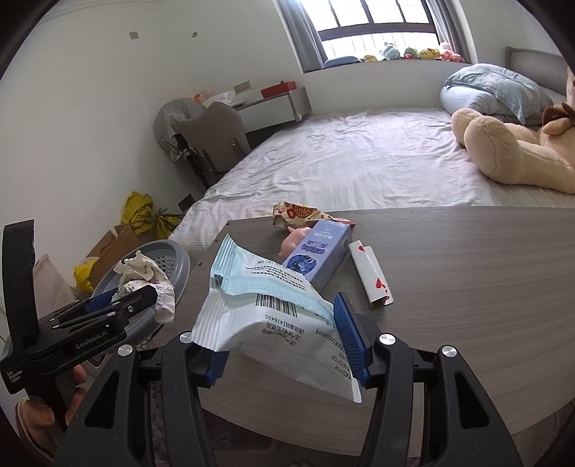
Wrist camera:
Tell me the distance from the viewpoint to pixel [182, 69].
(A) 1454 millimetres (B) 1025 millimetres
Answer:
A
Find which of pixel [136, 213] and pixel [176, 313] lies farther from the camera.
(A) pixel [136, 213] (B) pixel [176, 313]
Answer:
A
Say the depth of pixel [208, 350].
(A) 74 millimetres (B) 37 millimetres
Answer:
A
For pixel [190, 232] and pixel [452, 323], which is farther from the camera?
(A) pixel [452, 323] (B) pixel [190, 232]
Answer:
B
